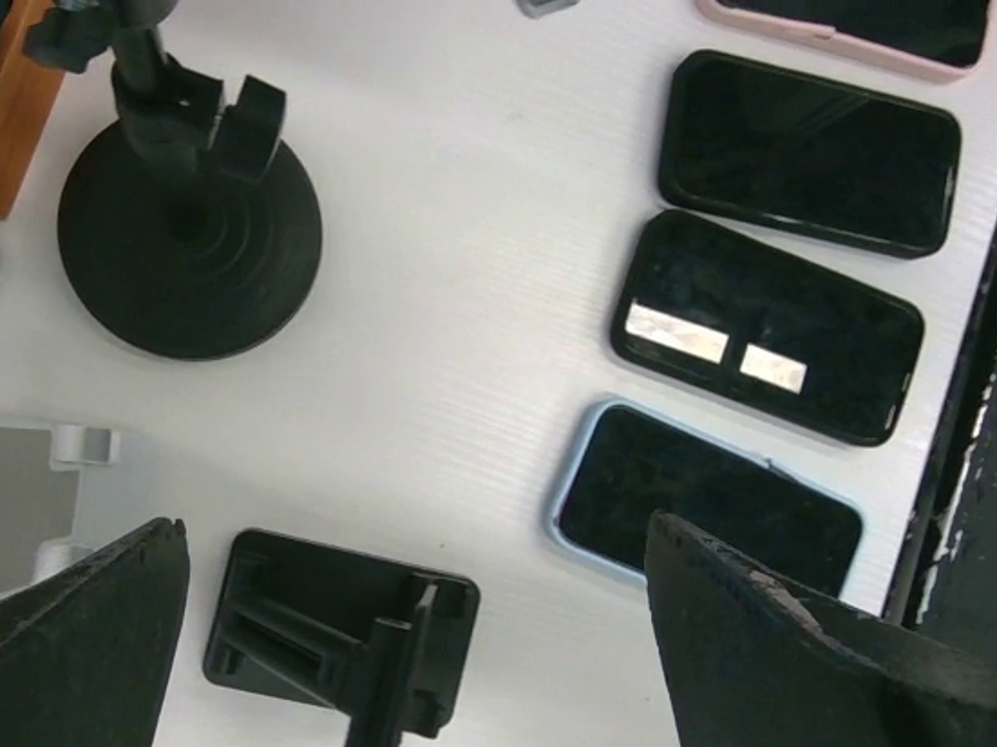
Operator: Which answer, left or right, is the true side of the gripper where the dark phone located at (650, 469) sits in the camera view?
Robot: Right
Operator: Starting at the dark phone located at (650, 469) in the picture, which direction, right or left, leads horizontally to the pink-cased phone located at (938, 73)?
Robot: Right
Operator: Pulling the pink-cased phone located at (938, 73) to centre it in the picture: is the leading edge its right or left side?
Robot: Left
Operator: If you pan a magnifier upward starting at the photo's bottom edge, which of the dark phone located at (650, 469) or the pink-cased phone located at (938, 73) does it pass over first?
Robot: The dark phone
